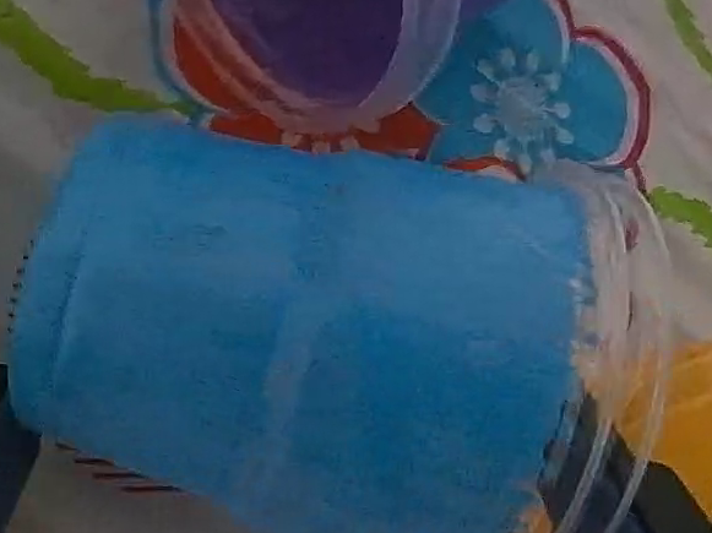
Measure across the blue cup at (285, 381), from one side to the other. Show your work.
Real size ≈ 5.3 cm
Edge pixels: (235, 519), (370, 154)
Size in pixels = √((370 - 235)² + (519 - 154)²) = 389 px
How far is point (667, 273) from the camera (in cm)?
17.0
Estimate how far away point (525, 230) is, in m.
0.091
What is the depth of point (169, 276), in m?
0.090
